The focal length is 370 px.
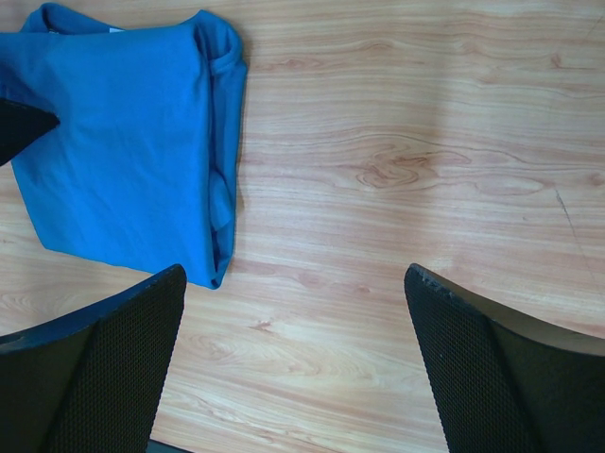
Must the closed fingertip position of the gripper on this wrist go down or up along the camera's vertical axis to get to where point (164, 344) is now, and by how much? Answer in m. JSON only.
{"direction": "down", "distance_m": 0.021}

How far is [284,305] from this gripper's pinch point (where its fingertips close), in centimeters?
20.4

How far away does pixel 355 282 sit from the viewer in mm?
317

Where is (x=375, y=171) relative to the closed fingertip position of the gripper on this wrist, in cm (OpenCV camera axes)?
(6.1, -6.2, 13.4)

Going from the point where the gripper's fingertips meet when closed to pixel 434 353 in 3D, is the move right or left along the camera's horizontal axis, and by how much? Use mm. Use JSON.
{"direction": "right", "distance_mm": 46}

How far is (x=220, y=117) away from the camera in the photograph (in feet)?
0.955

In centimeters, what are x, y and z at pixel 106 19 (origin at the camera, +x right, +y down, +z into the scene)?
(-16.5, -17.7, 31.0)

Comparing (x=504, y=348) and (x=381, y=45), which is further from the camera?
(x=381, y=45)

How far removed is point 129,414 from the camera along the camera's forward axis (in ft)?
0.327

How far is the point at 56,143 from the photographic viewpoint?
0.323m

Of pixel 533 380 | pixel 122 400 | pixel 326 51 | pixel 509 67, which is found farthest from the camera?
pixel 326 51

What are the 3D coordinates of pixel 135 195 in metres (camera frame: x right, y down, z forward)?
(-0.142, -0.025, 0.318)

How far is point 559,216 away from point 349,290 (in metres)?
0.166

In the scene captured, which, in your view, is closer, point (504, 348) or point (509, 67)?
point (504, 348)

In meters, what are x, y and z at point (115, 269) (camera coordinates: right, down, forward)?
(-0.198, 0.048, 0.395)

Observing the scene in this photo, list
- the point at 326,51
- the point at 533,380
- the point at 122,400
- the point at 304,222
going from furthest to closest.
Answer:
the point at 304,222 → the point at 326,51 → the point at 122,400 → the point at 533,380

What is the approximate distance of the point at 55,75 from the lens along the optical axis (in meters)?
0.295

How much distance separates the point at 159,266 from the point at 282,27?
22.8 centimetres

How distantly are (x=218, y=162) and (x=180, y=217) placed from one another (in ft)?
0.197

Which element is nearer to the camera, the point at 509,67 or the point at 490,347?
the point at 490,347

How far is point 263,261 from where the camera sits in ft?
1.107

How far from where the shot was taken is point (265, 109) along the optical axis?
294mm

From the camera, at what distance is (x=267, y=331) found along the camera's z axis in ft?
1.182

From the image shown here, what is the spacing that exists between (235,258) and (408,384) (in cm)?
19.7

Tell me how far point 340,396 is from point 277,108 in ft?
0.909

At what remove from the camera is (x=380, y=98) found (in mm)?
266

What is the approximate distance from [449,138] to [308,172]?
109 mm
